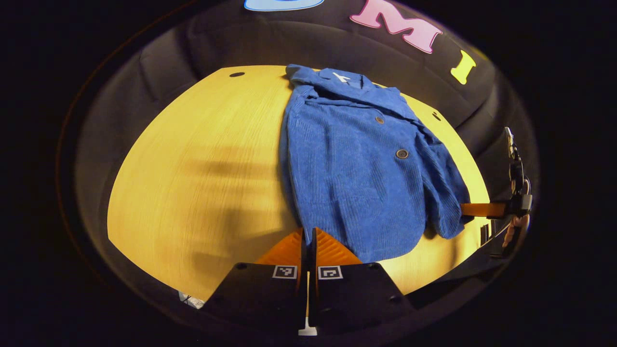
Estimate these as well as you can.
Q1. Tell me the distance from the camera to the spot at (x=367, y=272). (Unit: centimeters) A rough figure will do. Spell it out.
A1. seven centimetres

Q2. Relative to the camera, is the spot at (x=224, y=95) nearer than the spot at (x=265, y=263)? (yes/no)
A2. no

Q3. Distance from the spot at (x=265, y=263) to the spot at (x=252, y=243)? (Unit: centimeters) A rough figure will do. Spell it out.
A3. seven centimetres

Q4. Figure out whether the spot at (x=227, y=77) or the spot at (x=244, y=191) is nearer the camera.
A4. the spot at (x=244, y=191)

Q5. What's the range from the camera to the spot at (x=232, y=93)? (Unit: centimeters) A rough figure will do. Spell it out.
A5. thirty centimetres

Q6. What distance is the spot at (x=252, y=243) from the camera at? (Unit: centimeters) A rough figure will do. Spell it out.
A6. fifteen centimetres

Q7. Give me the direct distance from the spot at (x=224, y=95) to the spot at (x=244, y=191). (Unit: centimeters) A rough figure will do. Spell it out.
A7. thirty-two centimetres

